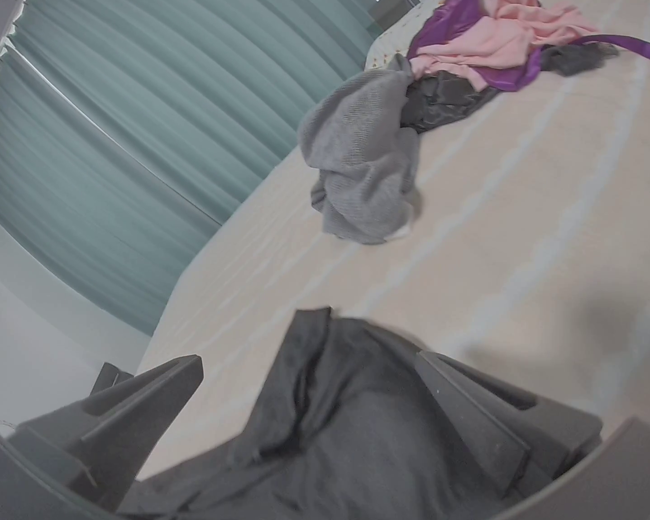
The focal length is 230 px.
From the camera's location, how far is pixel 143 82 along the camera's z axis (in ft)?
2.89

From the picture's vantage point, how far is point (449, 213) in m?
0.19

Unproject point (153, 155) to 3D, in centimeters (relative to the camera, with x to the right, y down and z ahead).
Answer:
(-105.8, -64.1, 113.7)

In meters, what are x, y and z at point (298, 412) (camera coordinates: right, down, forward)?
(-0.017, 0.115, 0.159)

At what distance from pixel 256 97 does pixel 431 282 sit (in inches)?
54.65

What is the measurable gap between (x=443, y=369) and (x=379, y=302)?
0.364 feet

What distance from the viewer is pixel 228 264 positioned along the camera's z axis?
1.911 feet

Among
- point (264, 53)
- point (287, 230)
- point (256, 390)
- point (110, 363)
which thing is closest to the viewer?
point (256, 390)

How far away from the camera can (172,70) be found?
35.20 inches

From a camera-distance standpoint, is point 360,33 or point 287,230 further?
point 360,33

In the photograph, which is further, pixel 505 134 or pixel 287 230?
pixel 287 230

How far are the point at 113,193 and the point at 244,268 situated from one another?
1552 millimetres

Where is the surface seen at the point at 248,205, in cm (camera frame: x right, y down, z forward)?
(-32.0, -22.8, 93.2)

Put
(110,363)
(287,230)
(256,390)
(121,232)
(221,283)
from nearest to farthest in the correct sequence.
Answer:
1. (256,390)
2. (287,230)
3. (221,283)
4. (121,232)
5. (110,363)

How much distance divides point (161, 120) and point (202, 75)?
0.36m

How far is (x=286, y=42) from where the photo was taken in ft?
3.12

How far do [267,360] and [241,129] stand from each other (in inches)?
52.93

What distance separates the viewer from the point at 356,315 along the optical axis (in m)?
0.20

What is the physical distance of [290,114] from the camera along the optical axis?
1190 millimetres

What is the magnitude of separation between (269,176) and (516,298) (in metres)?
1.03

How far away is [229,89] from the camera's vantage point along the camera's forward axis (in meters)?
1.04

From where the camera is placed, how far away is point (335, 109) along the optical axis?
252 mm
